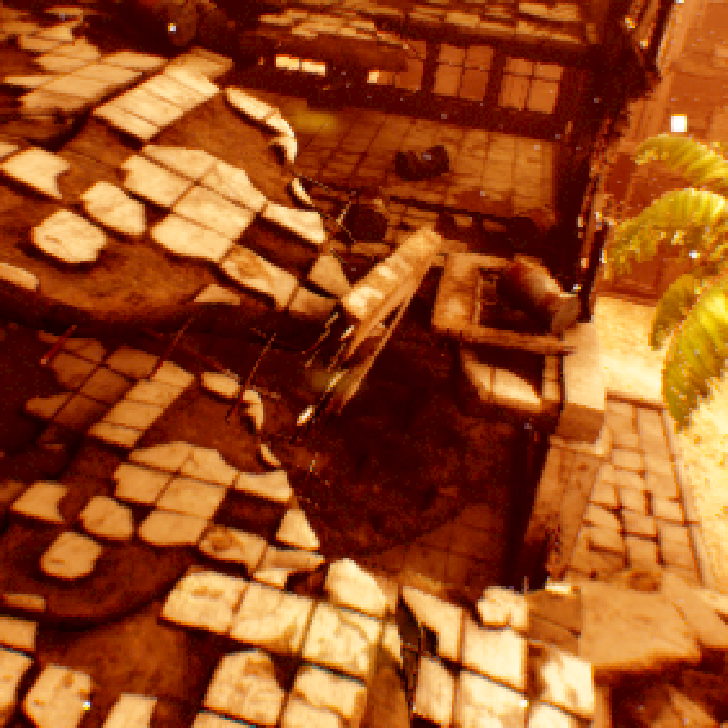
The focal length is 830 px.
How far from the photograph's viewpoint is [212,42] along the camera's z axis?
1012 cm

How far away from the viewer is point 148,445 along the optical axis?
8.69m

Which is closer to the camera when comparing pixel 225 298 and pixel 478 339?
pixel 225 298

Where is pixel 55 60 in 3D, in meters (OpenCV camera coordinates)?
(-3.04, -2.98, 7.61)

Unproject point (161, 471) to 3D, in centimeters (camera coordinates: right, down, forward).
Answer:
(-197, 98, 817)

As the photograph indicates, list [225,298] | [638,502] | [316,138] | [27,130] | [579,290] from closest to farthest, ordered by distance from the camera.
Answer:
[225,298] → [27,130] → [579,290] → [316,138] → [638,502]

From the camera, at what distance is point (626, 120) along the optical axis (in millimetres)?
10157

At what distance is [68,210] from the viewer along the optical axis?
18.0 ft

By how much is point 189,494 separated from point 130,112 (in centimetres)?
354

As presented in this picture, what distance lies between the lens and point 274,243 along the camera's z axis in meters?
6.44

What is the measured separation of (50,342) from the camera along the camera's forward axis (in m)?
9.82

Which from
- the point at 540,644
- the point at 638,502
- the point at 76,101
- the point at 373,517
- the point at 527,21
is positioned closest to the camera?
the point at 76,101

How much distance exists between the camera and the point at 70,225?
209 inches

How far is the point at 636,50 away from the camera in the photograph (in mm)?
9643

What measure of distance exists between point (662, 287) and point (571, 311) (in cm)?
2511

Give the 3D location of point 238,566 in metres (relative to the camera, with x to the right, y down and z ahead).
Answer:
(-1.07, 1.64, 7.24)

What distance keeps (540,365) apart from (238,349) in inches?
213

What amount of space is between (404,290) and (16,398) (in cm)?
527

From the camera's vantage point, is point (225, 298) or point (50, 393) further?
point (50, 393)

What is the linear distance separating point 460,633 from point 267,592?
1630 millimetres

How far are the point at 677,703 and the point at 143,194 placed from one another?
13.9 m

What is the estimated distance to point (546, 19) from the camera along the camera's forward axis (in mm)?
13258

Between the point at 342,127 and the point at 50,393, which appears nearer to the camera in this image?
the point at 50,393
